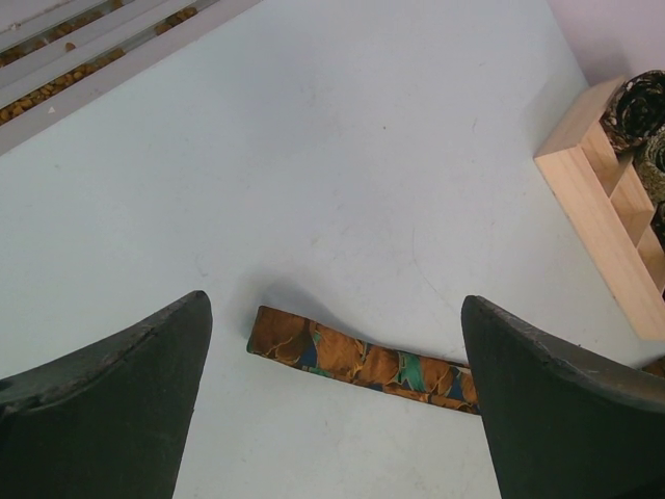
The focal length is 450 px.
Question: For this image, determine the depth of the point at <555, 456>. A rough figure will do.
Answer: approx. 84 mm

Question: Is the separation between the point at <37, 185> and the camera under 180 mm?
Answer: no

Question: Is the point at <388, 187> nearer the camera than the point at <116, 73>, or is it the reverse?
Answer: the point at <116, 73>

